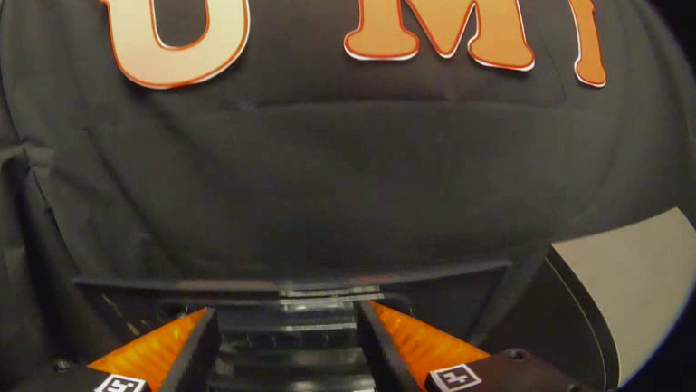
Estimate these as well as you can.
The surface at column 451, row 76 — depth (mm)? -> roughly 460 millimetres
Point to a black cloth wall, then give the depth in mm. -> column 277, row 162, 532 millimetres
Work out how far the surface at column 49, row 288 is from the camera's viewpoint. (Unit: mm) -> roughly 417 millimetres
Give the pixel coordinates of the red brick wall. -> I can't find the red brick wall in this picture.
